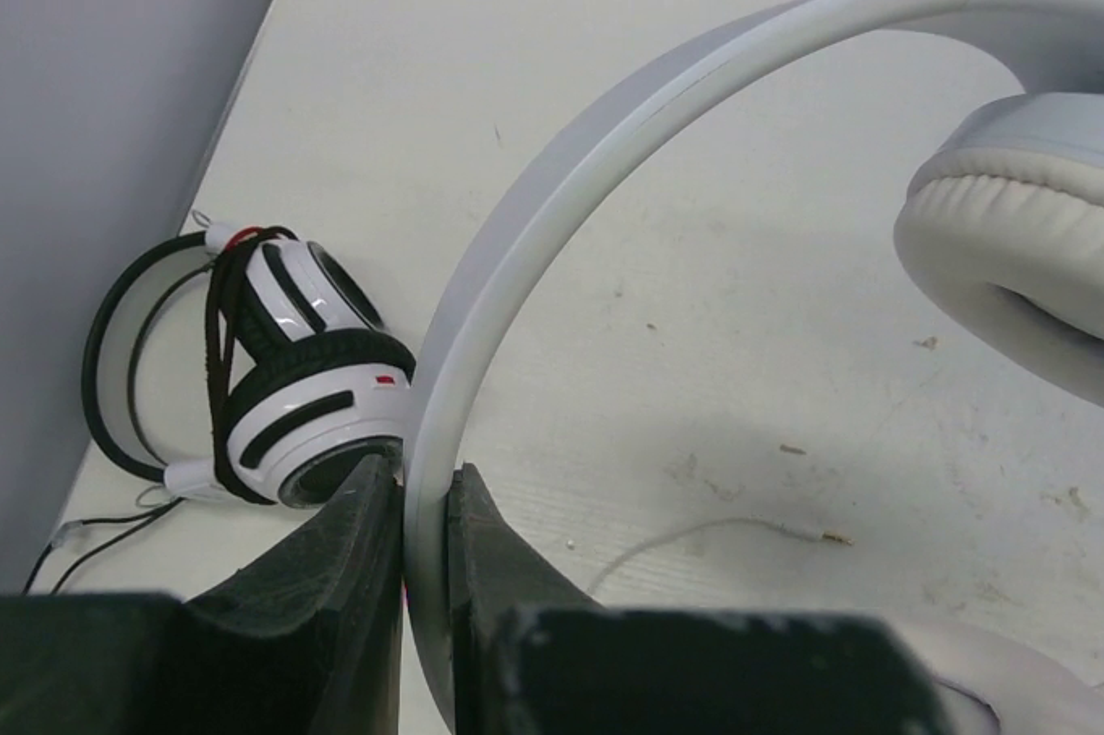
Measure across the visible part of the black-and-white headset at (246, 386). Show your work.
Physical size ≈ 13.5 cm
Edges: (238, 498), (258, 228)
Size in pixels = √((258 - 238)² + (498 - 228)²) = 271 px
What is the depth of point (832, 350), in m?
0.371
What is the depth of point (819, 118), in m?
0.413
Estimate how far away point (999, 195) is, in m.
0.120
